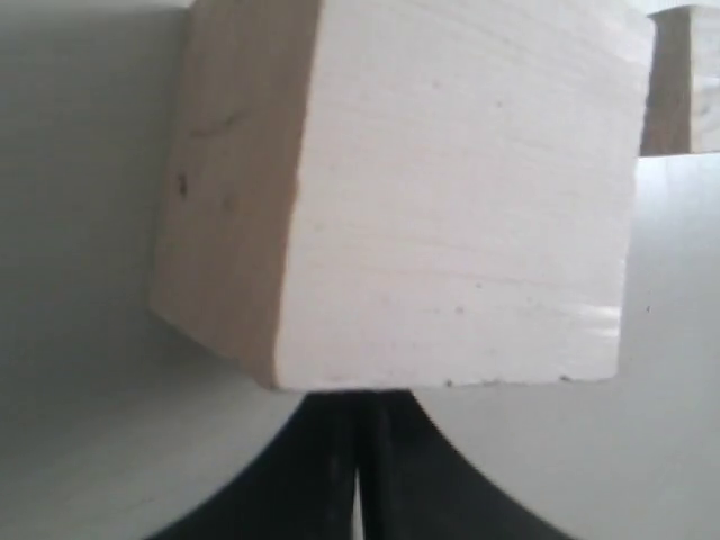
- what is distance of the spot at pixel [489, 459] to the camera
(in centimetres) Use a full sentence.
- The distance from the camera to the spot at pixel [489, 459] is 21.5 cm.
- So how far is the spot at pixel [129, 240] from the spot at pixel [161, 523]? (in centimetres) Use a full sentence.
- The direct distance between the spot at pixel [129, 240] and the spot at pixel [161, 523] works out to 7.6 cm.
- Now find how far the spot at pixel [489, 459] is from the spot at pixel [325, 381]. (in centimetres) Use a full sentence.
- Taking depth into account, the spot at pixel [325, 381] and the spot at pixel [489, 459] are 16.7 cm apart.
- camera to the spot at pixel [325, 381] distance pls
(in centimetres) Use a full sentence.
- The distance between the lens and the spot at pixel [325, 381] is 7.2 cm.
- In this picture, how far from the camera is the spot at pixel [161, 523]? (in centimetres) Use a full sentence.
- The range from the camera to the spot at pixel [161, 523] is 14.8 cm.
